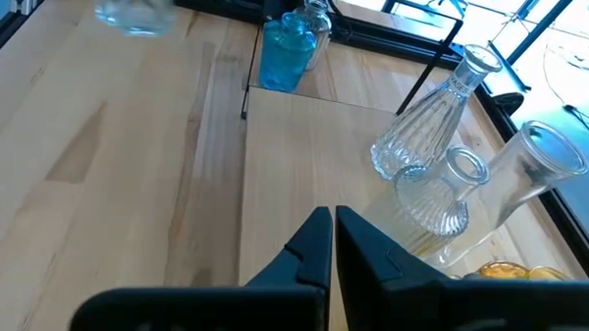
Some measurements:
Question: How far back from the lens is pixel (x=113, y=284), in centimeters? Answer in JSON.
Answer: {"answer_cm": 25.5}

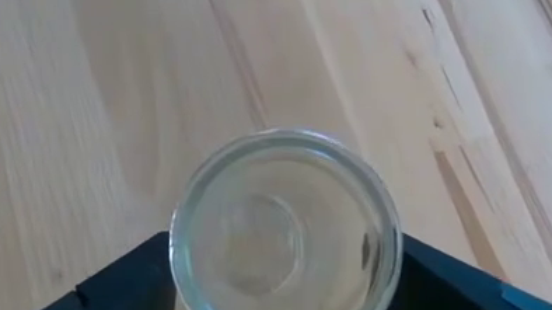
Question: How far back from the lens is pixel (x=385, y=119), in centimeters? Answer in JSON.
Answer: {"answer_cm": 30.0}

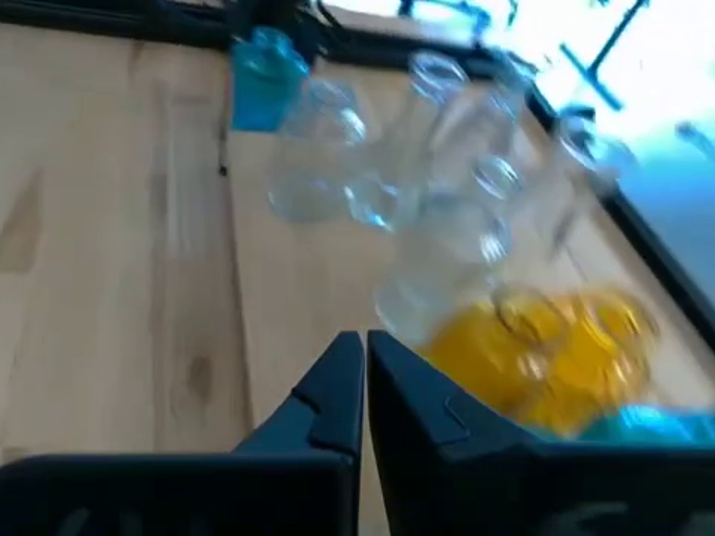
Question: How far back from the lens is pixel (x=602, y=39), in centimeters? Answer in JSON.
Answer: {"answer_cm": 346.7}

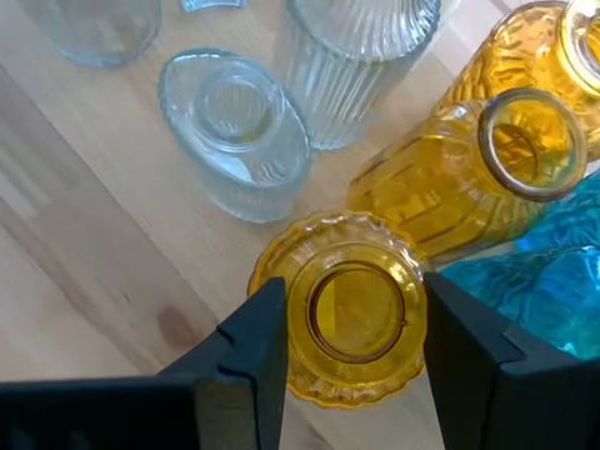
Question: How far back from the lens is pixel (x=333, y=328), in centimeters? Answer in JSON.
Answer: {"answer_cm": 9.8}

